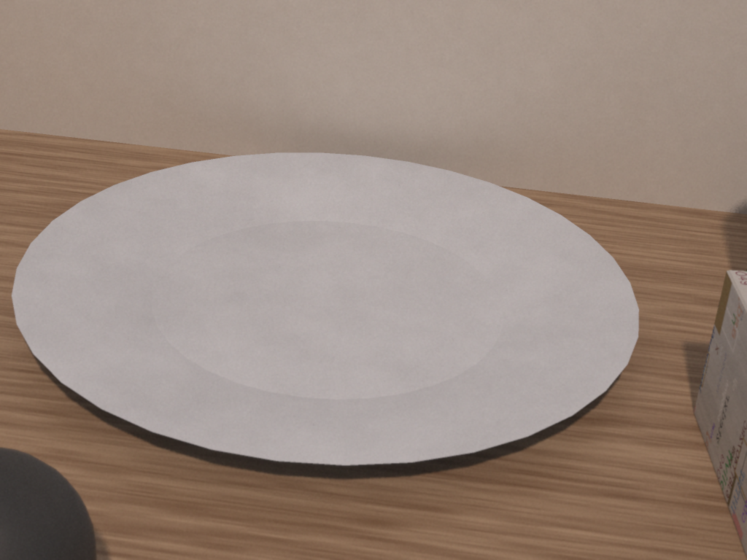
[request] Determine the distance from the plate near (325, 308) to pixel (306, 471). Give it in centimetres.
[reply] Close to 10 centimetres.
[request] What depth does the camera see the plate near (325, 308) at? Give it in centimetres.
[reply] Maybe 52 centimetres.
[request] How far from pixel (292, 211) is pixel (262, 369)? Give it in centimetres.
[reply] Roughly 13 centimetres.
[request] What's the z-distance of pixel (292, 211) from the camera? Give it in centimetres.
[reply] 59 centimetres.
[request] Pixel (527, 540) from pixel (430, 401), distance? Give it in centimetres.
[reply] Somewhere around 7 centimetres.
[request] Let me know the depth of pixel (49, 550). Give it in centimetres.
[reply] Its depth is about 32 centimetres.
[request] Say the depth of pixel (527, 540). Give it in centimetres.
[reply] 41 centimetres or so.
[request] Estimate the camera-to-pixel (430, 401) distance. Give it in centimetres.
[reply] Around 46 centimetres.
